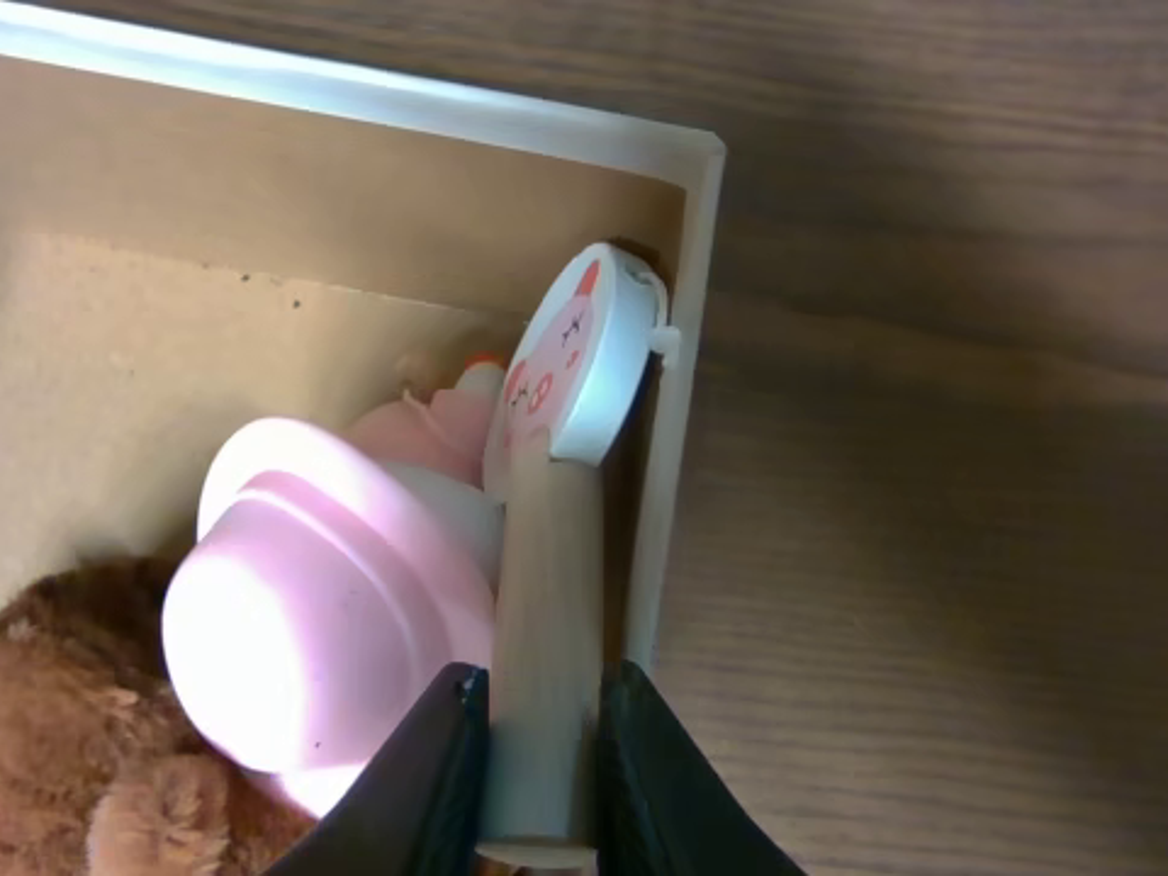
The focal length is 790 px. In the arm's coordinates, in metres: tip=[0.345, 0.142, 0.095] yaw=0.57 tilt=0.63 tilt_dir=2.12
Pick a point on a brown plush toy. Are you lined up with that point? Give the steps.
Brown plush toy: pixel (64, 782)
Going straight down, the gripper lands at: (534, 724)
Offset right in the picture ≈ -0.076 m
Offset up in the picture ≈ -0.017 m
Picture right, in the arm's axes = (cos(yaw), sin(yaw)) = (cos(0.57), sin(0.57)) = (0.842, 0.540)
Picture up, in the arm's axes = (-sin(yaw), cos(yaw)) = (-0.540, 0.842)
Move = offset right · picture right + offset up · picture up = -0.076 · (0.842, 0.540) + (-0.017) · (-0.540, 0.842) = (-0.055, -0.055) m
Goal = tip + move = (0.345, 0.142) + (-0.055, -0.055) = (0.290, 0.087) m
Length of the move = √((-0.055)² + (-0.055)²) = 0.078 m
Lined up (within 0.02 m)? 0.078 ≥ 0.02, so no
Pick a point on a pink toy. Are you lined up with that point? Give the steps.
Pink toy: pixel (329, 599)
Going straight down, the gripper lands at: (534, 724)
Offset right in the picture ≈ -0.029 m
Offset up in the picture ≈ 0.014 m
Picture right, in the arm's axes = (cos(yaw), sin(yaw)) = (cos(0.57), sin(0.57)) = (0.842, 0.540)
Picture up, in the arm's axes = (-sin(yaw), cos(yaw)) = (-0.540, 0.842)
Move = offset right · picture right + offset up · picture up = -0.029 · (0.842, 0.540) + 0.014 · (-0.540, 0.842) = (-0.032, -0.004) m
Goal = tip + move = (0.345, 0.142) + (-0.032, -0.004) = (0.313, 0.138) m
Length of the move = √((-0.032)² + (-0.004)²) = 0.032 m
Lined up (within 0.02 m)? 0.032 ≥ 0.02, so no
